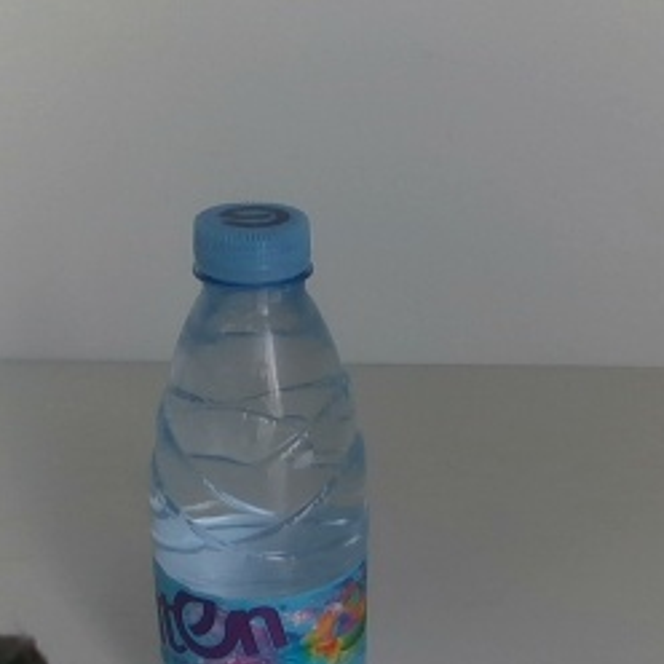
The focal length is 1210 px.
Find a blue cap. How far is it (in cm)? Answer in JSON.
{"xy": [247, 234], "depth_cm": 32.0}
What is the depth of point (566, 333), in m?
0.658
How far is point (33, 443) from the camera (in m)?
0.572
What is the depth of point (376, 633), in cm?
43.8
